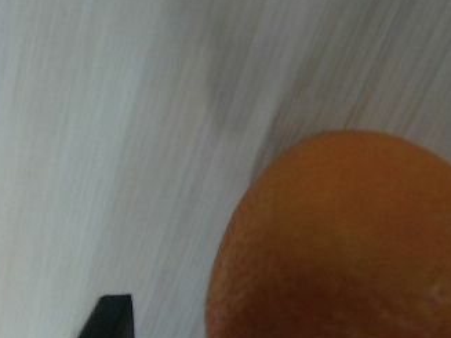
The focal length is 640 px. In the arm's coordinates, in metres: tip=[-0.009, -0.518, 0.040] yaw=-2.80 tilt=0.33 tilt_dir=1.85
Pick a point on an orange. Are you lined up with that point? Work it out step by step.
Orange: at (366, 290)
Where the gripper would land: (316, 218)
Offset right in the picture ≈ 0.008 m
Offset up in the picture ≈ 0.026 m (measured in the arm's xy plane; from this camera angle, the point appears below the landing spot)
Picture right, in the arm's axes = (cos(yaw), sin(yaw)) = (cos(-2.80), sin(-2.80)) = (-0.942, -0.335)
Picture up, in the arm's axes = (-sin(yaw), cos(yaw)) = (0.335, -0.942)
Move = offset right × picture right + offset up × picture up = 0.008 × (-0.942, -0.335) + 0.026 × (0.335, -0.942) = (0.001, -0.027) m
Goal = tip + move = (-0.009, -0.518) + (0.001, -0.027) = (-0.008, -0.545) m
Distance to move = √(0.001² + (-0.027)²) = 0.027 m
Lined up (within 0.02 m)? 0.027 ≥ 0.02, so no
